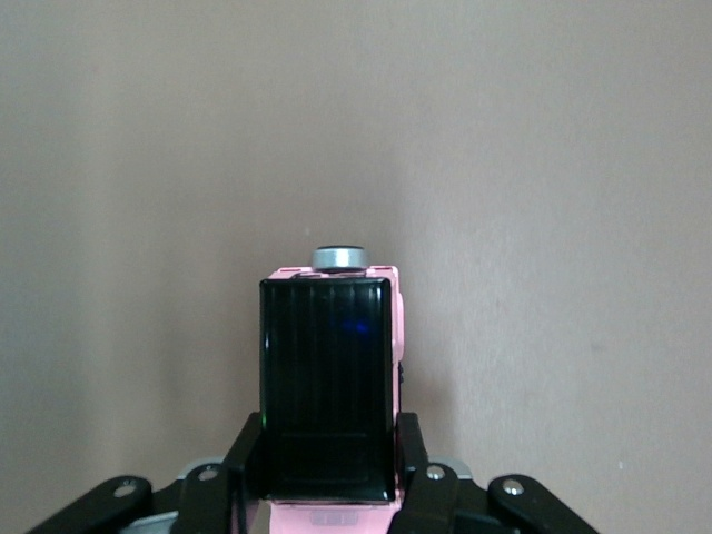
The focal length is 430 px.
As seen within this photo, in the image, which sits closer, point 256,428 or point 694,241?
point 256,428

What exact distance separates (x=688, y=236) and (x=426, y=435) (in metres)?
0.137

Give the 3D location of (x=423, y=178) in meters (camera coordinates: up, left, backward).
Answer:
(0.040, -0.028, -0.187)

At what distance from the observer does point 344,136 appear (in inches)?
7.47

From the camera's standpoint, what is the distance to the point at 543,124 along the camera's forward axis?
0.606ft

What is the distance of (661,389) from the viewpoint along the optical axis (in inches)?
6.91

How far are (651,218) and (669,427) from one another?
0.086m

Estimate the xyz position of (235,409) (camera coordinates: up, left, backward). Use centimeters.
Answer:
(-6.0, 5.4, -18.6)

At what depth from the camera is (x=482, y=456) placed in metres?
0.179

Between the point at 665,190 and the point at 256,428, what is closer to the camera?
the point at 256,428

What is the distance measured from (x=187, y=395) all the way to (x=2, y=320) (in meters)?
0.092

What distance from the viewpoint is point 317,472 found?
0.131 meters

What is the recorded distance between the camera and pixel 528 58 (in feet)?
0.612

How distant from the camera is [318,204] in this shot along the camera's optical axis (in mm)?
189

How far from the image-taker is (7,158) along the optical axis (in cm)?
19.8

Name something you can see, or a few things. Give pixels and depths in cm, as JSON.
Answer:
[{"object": "pink jeep toy", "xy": [330, 379], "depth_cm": 13.2}, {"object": "brown table", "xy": [534, 166], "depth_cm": 18.4}]

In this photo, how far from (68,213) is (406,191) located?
0.154 metres
